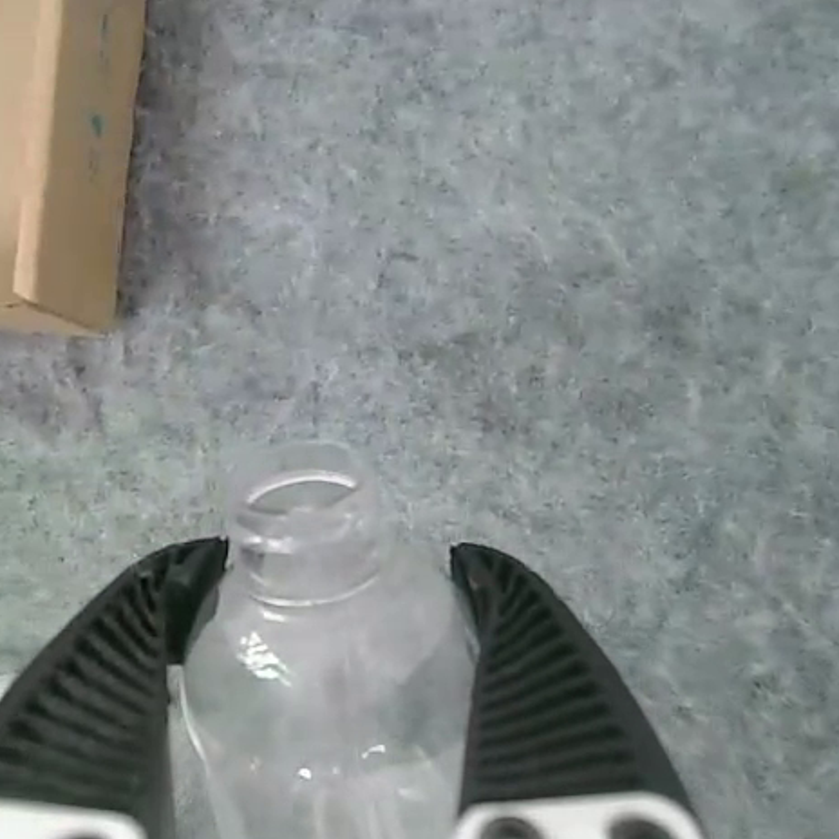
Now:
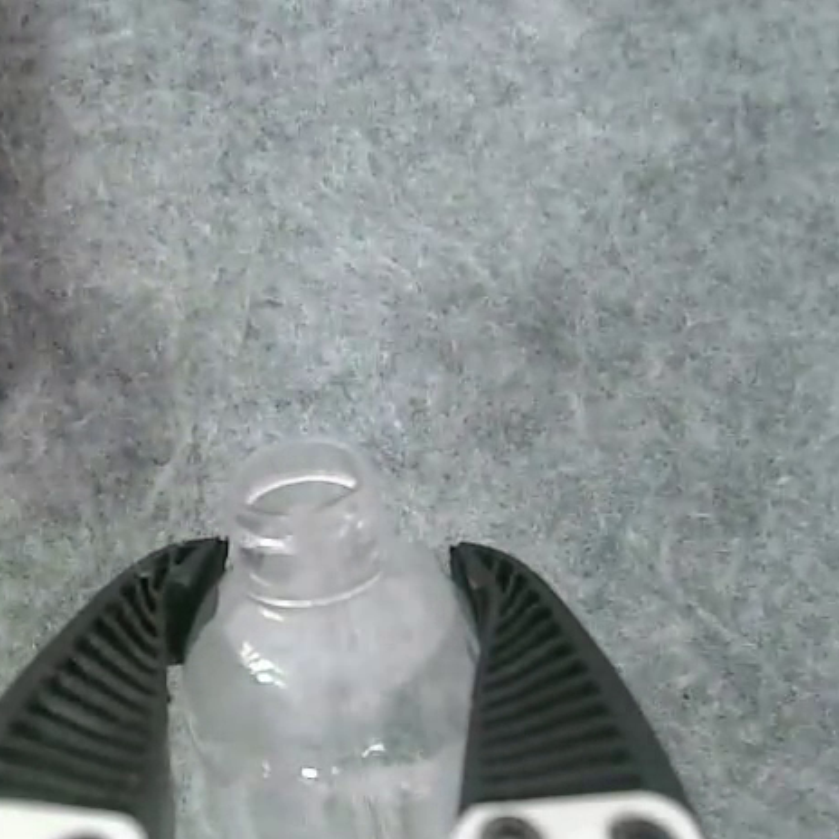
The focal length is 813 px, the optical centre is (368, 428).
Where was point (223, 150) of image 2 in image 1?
[378, 98]
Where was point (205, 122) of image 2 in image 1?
[363, 67]
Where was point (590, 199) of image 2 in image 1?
[733, 194]
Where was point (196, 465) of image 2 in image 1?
[314, 404]
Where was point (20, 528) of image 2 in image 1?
[136, 442]
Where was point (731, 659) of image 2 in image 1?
[807, 653]
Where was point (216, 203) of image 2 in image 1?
[363, 149]
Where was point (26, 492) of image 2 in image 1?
[145, 408]
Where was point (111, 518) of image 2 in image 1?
[225, 443]
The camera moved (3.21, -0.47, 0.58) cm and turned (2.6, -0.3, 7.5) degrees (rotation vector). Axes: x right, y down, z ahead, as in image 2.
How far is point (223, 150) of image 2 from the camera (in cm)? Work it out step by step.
In image 1: (378, 98)
Lens distortion: small
Corrected for the turn = (378, 98) rotated by (-2.6, 0.3, -7.5) degrees = (342, 141)
Shift in x = 342 - 223 = 119 px
Pixels from centre = 342 - 368 = -26 px
Depth = (focal length * move right - pixels from centre * move ahead) / shift = (813 * 3.21 - (-26) * 0.58) / 119 = (2609.73 - (-15.08)) / 119 = 2624.81 / 119 = 22.1 cm
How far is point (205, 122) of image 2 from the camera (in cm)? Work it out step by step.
In image 1: (363, 67)
Lens distortion: small
Corrected for the turn = (363, 67) rotated by (-2.6, 0.3, -7.5) degrees = (323, 114)
Shift in x = 323 - 205 = 118 px
Pixels from centre = 323 - 368 = -45 px
Depth = (focal length * move right - pixels from centre * move ahead) / shift = (813 * 3.21 - (-45) * 0.58) / 118 = (2609.73 - (-26.1)) / 118 = 2635.83 / 118 = 22.3 cm
